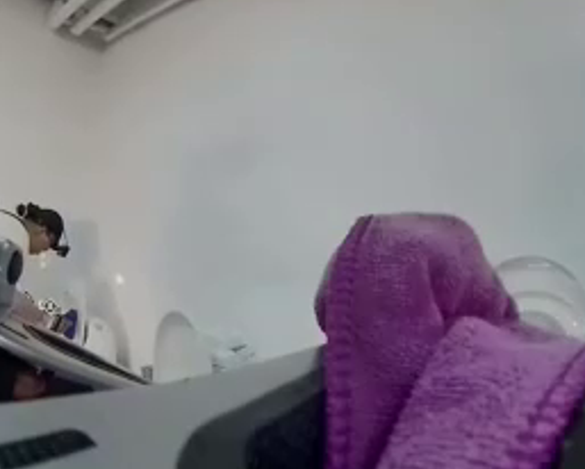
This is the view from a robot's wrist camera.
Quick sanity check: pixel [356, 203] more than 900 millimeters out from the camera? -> Yes
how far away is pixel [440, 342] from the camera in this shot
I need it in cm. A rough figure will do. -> 8 centimeters
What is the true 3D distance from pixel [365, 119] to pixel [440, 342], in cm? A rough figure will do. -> 140 centimeters
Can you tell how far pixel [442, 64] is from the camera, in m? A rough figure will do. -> 1.17 meters
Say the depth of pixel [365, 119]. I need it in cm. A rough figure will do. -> 137 centimeters
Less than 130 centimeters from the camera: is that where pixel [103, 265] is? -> No
